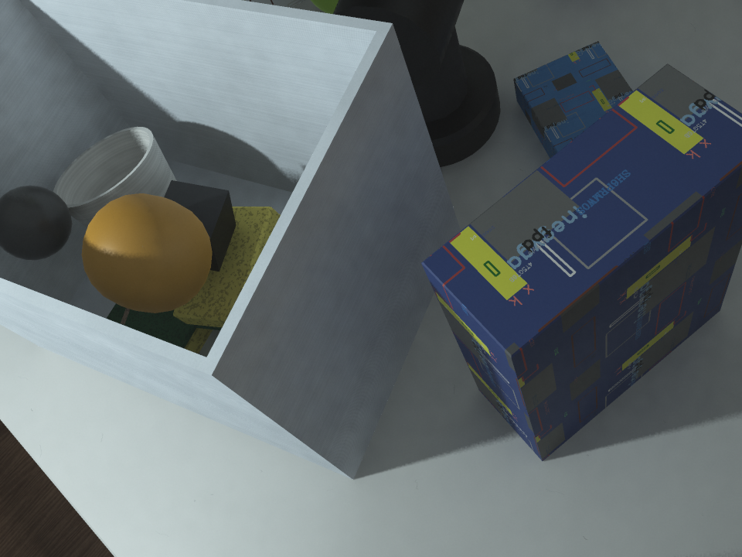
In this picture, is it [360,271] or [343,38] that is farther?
[360,271]

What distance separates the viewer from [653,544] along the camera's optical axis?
461 millimetres

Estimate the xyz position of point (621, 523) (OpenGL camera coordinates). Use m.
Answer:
(0.152, -0.149, -0.471)

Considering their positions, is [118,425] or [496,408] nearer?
[496,408]

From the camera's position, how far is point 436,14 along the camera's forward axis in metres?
0.490

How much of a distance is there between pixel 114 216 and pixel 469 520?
287 millimetres

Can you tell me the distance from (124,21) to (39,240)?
0.153m

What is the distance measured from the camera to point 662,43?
2.012 ft

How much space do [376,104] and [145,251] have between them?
0.153 m

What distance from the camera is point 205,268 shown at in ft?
1.526

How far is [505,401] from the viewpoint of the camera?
0.445 meters

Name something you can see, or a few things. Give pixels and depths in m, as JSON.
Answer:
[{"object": "ball", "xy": [33, 223], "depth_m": 0.503}]

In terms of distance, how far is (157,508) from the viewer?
1.819 feet

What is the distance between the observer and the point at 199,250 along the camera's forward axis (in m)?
0.456

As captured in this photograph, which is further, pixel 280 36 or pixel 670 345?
pixel 670 345

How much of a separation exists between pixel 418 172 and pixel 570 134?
14.7 cm

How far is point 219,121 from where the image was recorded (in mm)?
577

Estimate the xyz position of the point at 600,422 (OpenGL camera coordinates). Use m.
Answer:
(0.148, -0.093, -0.500)
